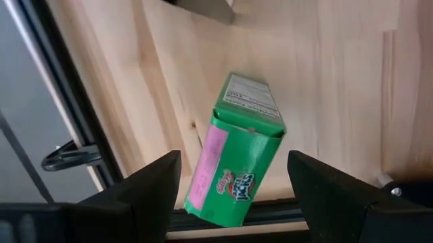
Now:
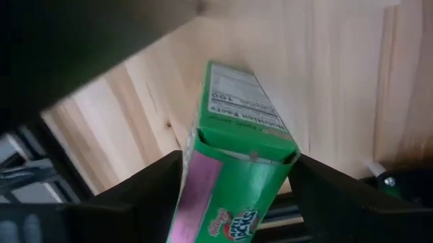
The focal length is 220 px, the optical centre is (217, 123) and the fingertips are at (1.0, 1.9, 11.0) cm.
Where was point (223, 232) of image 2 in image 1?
[227, 190]
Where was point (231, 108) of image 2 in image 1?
[240, 101]
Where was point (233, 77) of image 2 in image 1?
[248, 84]
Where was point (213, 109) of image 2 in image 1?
[226, 100]
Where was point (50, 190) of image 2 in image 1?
[91, 172]
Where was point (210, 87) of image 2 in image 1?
[227, 88]
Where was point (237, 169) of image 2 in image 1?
[238, 138]
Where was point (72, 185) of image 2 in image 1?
[109, 169]
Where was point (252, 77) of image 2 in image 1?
[265, 87]
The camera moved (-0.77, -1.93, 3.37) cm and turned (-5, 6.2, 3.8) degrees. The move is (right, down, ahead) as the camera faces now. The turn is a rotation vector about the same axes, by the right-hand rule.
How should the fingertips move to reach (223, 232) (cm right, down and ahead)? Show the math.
In image 1: (227, 190)
Lens distortion: small
With the camera's turn undone = (227, 190) rotated by (5, -6.2, -3.8) degrees = (207, 170)
Shift in y = 170 - 232 = -62 px
Pixels from centre = 170 - 123 = 47 px
Depth = (focal length * move down - pixels from centre * move ahead) / shift = (220 * (-1.93) - 47 * 3.37) / (-62) = (-424.6 - 158.39) / (-62) = -582.99 / (-62) = 9.4 cm
Right of the camera = (x - centre x) * depth / focal length = (223 - 217) * 9.4 / 220 = 0.3 cm
Down from the camera = (y - centre y) * depth / focal length = (232 - 123) * 9.4 / 220 = 4.7 cm
Offset = (right, down, depth) - fingertips = (0.3, 4.7, 9.4) - (1.0, 1.9, 11.0) = (-0.7, 2.8, -1.6) cm
Between the fingers? no
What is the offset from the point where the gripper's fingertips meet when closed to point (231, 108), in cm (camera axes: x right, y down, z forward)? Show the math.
In image 1: (240, 101)
Lens distortion: small
With the camera's turn undone = (240, 101) rotated by (5, -6.2, -3.8) degrees = (214, 81)
Shift in y = 81 - 108 = -27 px
Pixels from centre = 81 - 123 = -42 px
Depth = (focal length * move down - pixels from centre * move ahead) / shift = (220 * (-1.93) - (-42) * 3.37) / (-27) = (-424.6 - (-141.54)) / (-27) = -283.06 / (-27) = 10.5 cm
Right of the camera = (x - centre x) * depth / focal length = (231 - 217) * 10.5 / 220 = 0.7 cm
Down from the camera = (y - centre y) * depth / focal length = (108 - 123) * 10.5 / 220 = -0.7 cm
Offset = (right, down, depth) - fingertips = (0.7, -0.7, 10.5) - (1.0, 1.9, 11.0) = (-0.3, -2.6, -0.5) cm
Between the fingers? no
